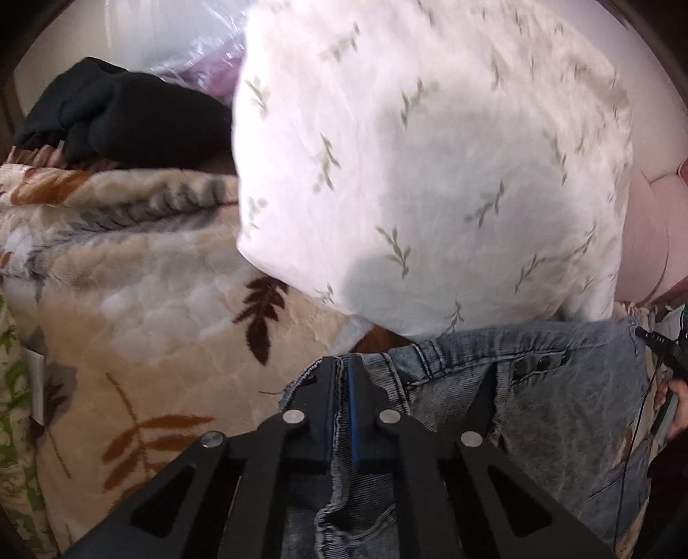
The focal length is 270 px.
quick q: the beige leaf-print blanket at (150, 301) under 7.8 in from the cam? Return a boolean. True
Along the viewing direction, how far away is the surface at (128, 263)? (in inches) 5.4 in
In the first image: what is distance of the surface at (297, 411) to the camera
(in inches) 3.0 in
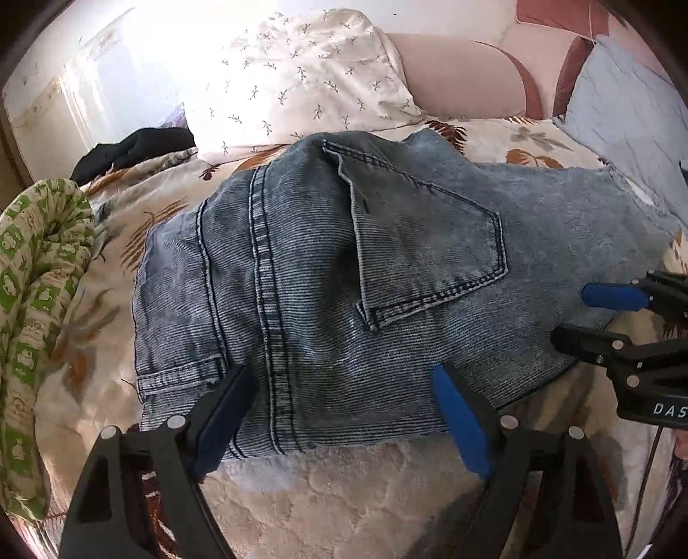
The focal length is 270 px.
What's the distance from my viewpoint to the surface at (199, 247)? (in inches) 4.9 in
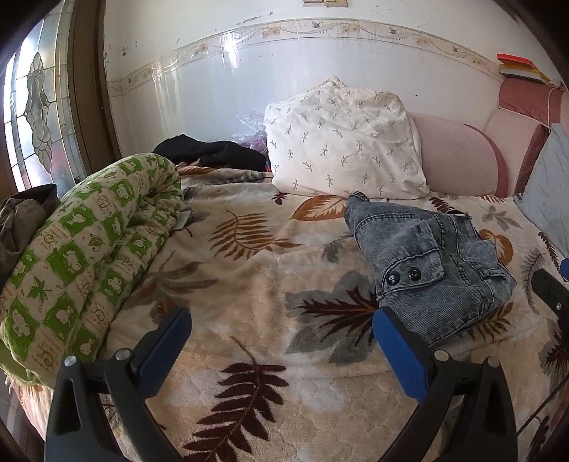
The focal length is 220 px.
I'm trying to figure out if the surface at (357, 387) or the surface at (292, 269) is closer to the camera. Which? The surface at (357, 387)
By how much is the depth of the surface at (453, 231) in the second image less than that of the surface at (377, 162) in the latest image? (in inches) 10.2 in
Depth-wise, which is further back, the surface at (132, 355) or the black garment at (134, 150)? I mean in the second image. The black garment at (134, 150)
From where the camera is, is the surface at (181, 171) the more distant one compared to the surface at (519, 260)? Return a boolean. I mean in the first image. True
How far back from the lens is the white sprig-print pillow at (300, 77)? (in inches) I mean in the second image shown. 11.2 in
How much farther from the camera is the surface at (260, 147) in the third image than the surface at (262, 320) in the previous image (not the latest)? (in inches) 17.7 in
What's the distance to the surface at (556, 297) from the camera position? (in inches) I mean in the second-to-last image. 4.9 in
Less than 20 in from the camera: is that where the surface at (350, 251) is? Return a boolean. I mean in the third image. True
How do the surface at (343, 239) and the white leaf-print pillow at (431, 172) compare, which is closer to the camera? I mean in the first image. The white leaf-print pillow at (431, 172)
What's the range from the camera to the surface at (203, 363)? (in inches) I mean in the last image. 7.1 in
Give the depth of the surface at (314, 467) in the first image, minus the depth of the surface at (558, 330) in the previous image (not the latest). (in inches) -1.9 in
